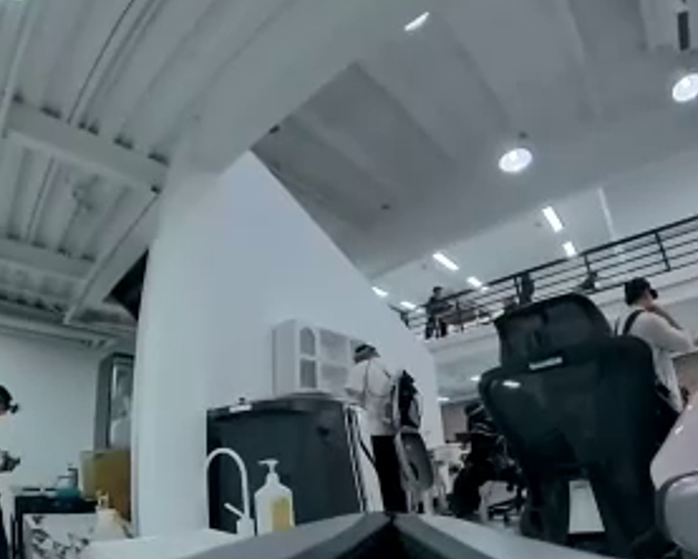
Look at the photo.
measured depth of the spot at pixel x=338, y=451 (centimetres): 153.9
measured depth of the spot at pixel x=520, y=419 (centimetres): 102.8
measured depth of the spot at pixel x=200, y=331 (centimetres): 181.7
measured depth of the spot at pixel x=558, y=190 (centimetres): 608.6
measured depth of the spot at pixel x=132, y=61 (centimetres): 170.6
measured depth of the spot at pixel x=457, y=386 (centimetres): 612.2
